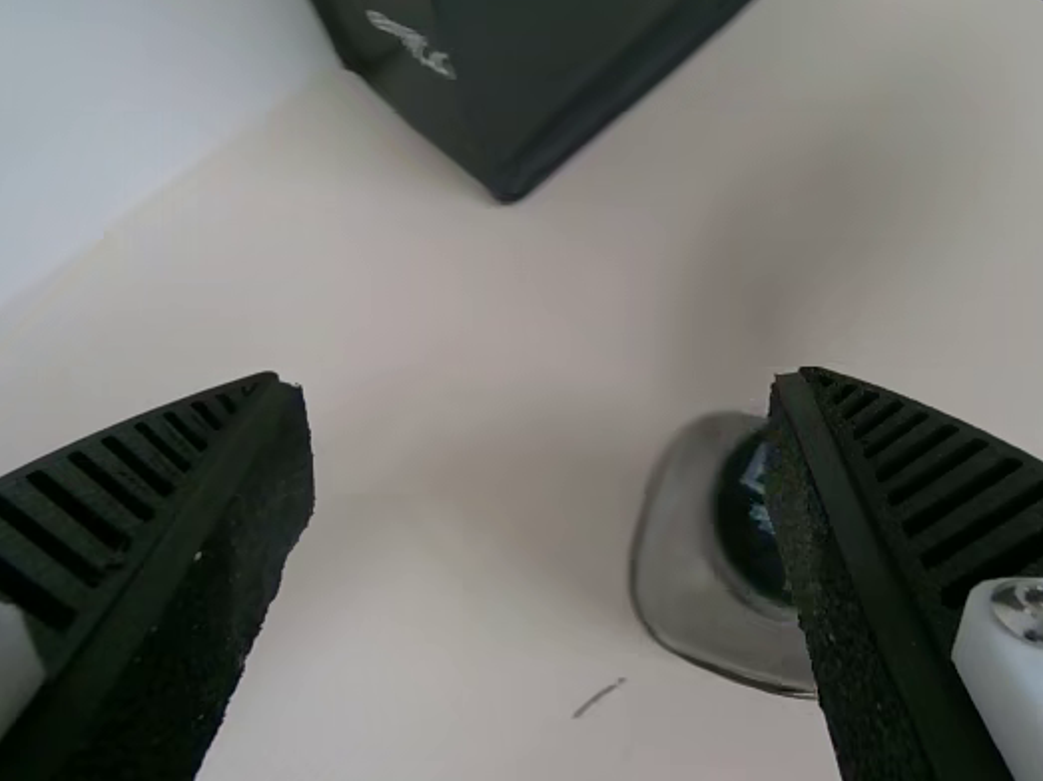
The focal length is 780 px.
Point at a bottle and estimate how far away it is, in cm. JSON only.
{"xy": [683, 578], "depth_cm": 30.1}
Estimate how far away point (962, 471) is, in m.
0.090
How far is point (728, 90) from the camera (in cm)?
38.3
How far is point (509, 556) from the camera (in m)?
0.308
